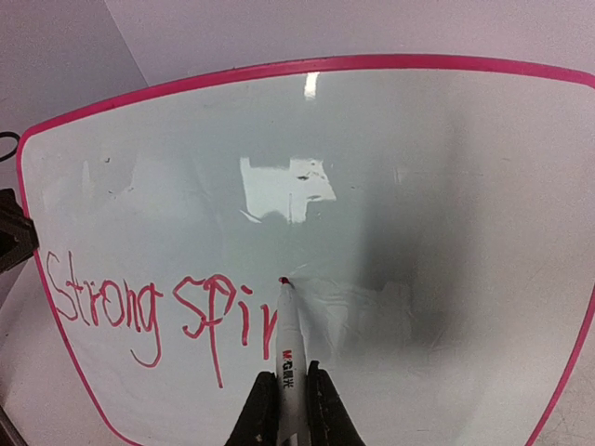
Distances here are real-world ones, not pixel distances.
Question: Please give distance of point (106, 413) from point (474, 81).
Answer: 14.1 in.

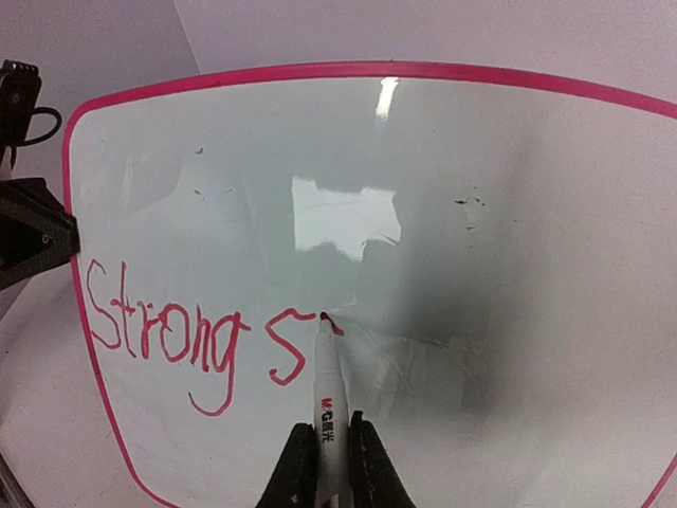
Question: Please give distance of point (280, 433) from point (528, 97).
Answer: 7.3 in.

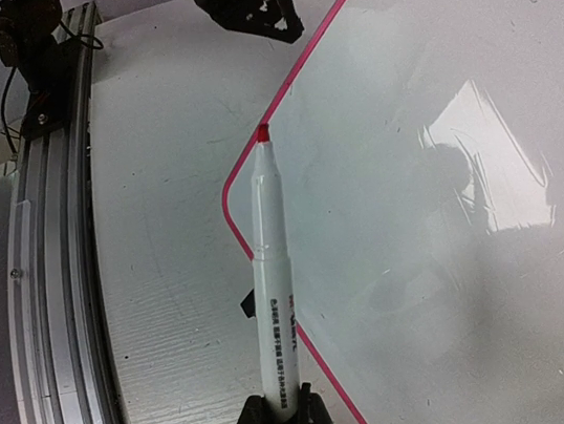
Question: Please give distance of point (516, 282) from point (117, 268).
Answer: 12.0 in.

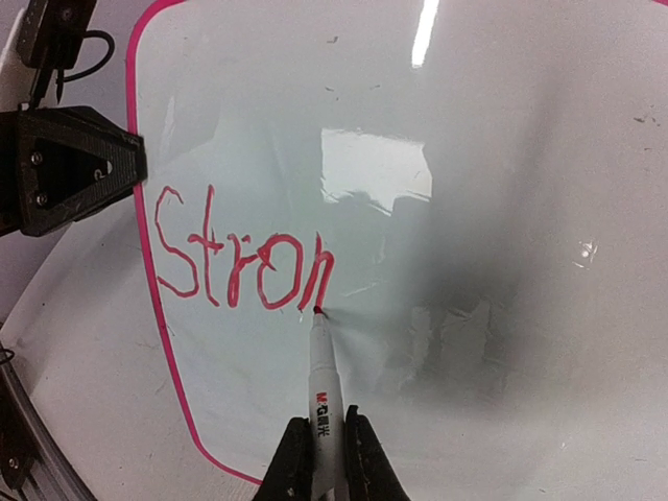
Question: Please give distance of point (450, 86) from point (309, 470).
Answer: 4.4 in.

